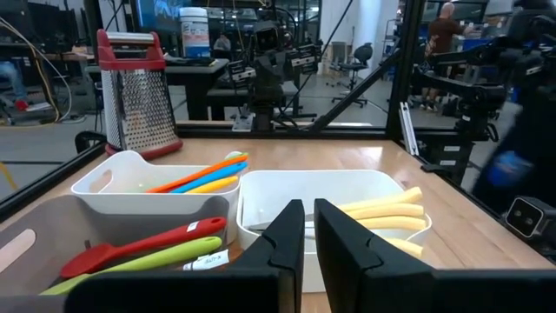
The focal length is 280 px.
Q: distance camera the point at (15, 287)
No need to be exact.
A: Measured from the camera, the point at (15, 287) is 25cm away.
Q: How far is the point at (302, 70) from the point at (155, 108)? No need to be exact.
A: The straight-line distance between the point at (302, 70) and the point at (155, 108) is 33cm.
Q: Estimate depth: the point at (302, 70). No need to be exact.
A: The camera's distance to the point at (302, 70) comes out to 59cm.
Q: Distance, the point at (148, 265) to the point at (249, 236)? No need to be exact.
A: From the point at (148, 265) to the point at (249, 236) it is 9cm.
Q: what depth is the point at (461, 151) at
No need to be exact.
A: Measured from the camera, the point at (461, 151) is 80cm away.
Q: How far back from the lens is the point at (148, 265)? No need to be exact.
A: The scene depth at the point at (148, 265) is 23cm.
